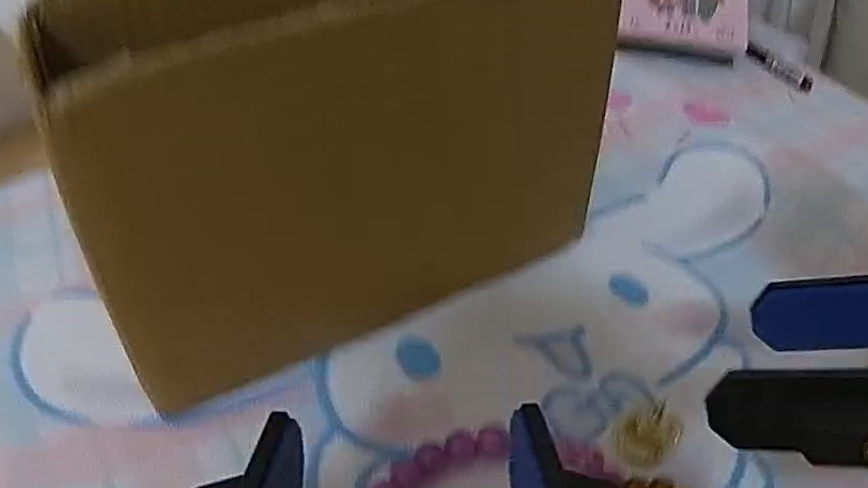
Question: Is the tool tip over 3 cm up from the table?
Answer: Yes

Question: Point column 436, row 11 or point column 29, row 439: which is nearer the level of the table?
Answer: Point column 29, row 439

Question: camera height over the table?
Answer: Around 16.4 cm

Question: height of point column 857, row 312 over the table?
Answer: Around 7.5 cm

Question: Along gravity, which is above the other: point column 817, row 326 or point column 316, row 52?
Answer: Point column 316, row 52

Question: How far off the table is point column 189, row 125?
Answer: Around 9.7 cm

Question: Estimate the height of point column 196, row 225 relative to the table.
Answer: Around 6.9 cm

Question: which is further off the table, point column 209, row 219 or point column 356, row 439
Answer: Point column 209, row 219

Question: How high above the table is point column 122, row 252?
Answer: Around 6.8 cm

